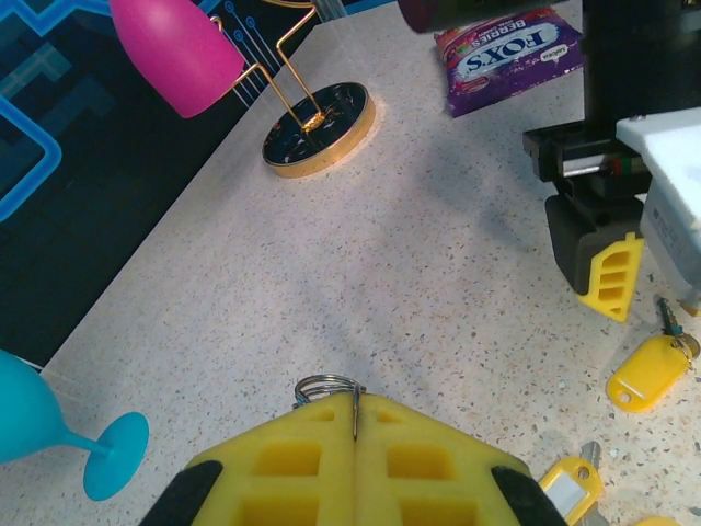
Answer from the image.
Were the blue goblet swapped with the yellow-tagged key at x=661, y=361, would the blue goblet move toward the left side of the frame?
no
If I slice the image with a vertical cut through the gripper, which piece, left or right, would contain the blue goblet?
left
